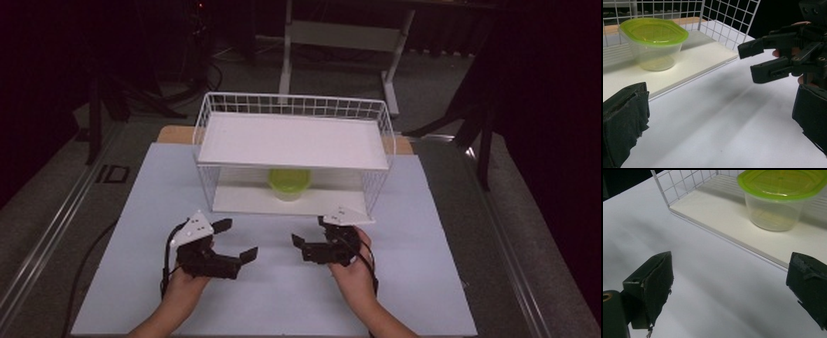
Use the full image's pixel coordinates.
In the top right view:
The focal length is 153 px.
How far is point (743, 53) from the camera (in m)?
0.25
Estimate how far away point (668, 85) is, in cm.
25.4
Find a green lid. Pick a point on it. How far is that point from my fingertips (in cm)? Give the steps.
Where the fingertips would meet: pixel (719, 94), depth: about 11.4 cm
Green lid: pixel (653, 42), depth: about 22.3 cm
Forward = object depth - fingertip depth = 22.3 - 11.4 = 10.9 cm
Right of the fingertips: about -8.8 cm
Down from the fingertips: about -6.9 cm
Straight-line distance = sqrt(forward^2 + right^2 + down^2) = sqrt(10.9^2 + (-8.8)^2 + (-6.9)^2) = 15.6 cm
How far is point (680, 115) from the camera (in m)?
0.23
